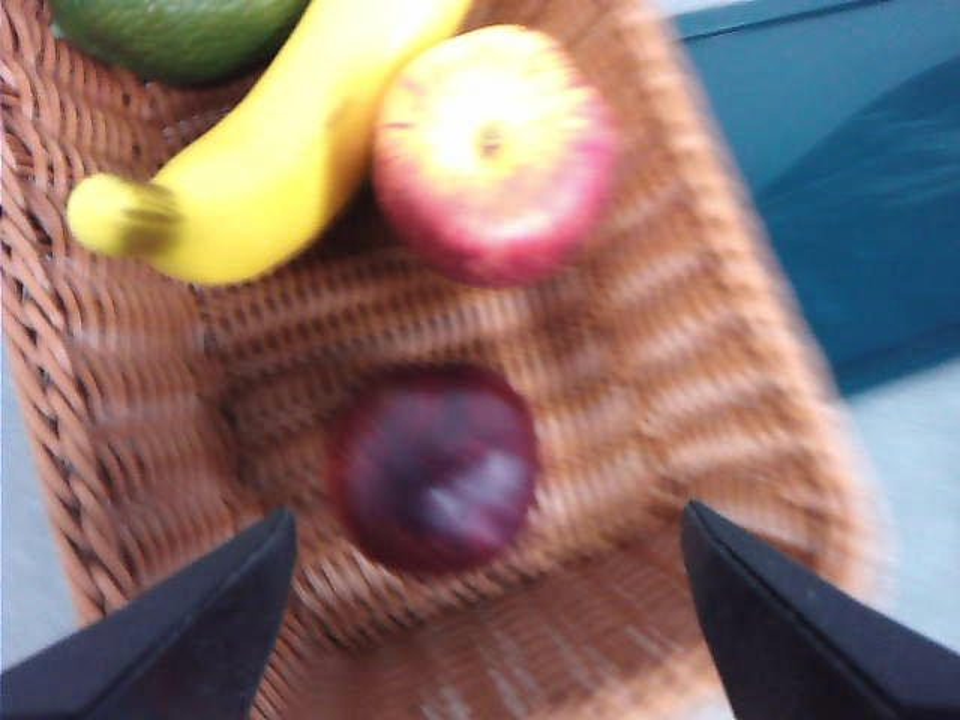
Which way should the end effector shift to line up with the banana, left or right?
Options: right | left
left
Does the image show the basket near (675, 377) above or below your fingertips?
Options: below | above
above
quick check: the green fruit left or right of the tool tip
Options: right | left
left
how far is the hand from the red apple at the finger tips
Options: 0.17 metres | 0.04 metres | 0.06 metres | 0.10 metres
0.10 metres
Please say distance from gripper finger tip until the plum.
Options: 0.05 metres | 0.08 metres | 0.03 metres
0.05 metres
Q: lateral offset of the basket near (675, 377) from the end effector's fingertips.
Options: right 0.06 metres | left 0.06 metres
right 0.06 metres
